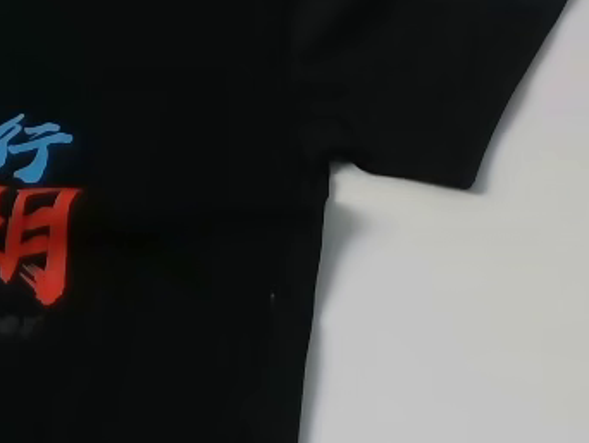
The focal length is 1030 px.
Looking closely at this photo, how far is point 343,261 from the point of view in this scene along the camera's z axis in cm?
45.6

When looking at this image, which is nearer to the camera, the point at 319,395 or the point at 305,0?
the point at 319,395

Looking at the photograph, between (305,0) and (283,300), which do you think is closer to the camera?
(283,300)

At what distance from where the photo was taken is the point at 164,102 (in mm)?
519

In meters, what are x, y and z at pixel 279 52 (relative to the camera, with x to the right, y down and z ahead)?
(-0.008, -0.089, 0.543)

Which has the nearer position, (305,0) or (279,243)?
(279,243)

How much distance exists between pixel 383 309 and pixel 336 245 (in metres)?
0.039

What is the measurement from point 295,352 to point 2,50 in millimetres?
240

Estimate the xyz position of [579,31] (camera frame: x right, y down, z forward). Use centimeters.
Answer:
(15.4, -10.2, 55.4)

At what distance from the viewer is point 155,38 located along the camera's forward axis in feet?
1.804

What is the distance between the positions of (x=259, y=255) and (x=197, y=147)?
0.241 feet

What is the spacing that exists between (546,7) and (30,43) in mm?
279

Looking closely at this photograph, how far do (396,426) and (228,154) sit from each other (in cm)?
16.0

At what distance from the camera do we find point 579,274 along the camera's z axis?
45.0 centimetres

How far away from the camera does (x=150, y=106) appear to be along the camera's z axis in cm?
51.7

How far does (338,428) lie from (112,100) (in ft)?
0.693

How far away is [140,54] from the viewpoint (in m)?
0.542

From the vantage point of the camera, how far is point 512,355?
42.5 cm

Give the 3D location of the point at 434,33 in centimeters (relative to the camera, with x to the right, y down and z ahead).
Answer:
(7.5, -10.1, 55.1)

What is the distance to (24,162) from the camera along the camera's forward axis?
1.612ft

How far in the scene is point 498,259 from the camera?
0.456 m
